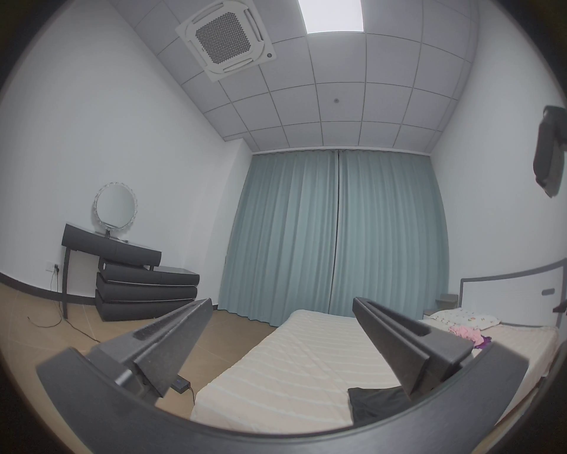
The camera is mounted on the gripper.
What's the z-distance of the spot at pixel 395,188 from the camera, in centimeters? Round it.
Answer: 180cm
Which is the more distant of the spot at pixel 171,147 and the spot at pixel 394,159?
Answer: the spot at pixel 394,159
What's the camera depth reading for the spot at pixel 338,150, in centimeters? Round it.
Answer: 220cm
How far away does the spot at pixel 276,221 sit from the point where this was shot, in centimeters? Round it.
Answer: 213cm
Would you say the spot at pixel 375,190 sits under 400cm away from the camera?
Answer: yes
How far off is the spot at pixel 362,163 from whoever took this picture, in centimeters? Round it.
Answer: 204cm
